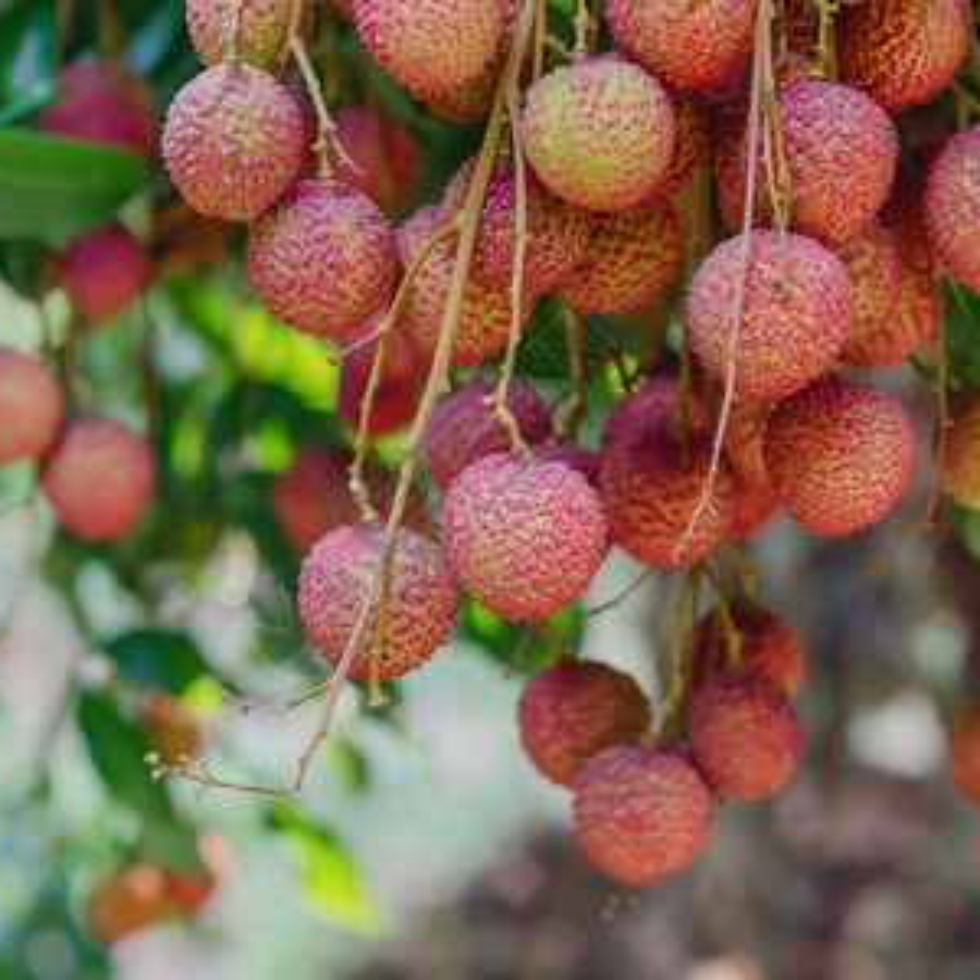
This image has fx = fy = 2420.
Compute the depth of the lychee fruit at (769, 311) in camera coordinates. I'd say 18 inches.
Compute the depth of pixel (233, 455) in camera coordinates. I'd say 34 inches.
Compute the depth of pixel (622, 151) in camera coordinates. I'd say 18 inches.
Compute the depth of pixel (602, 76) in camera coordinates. I'd say 19 inches.
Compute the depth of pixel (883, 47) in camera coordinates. I'd say 19 inches.
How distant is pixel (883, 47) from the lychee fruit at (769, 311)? Just about 3 inches.
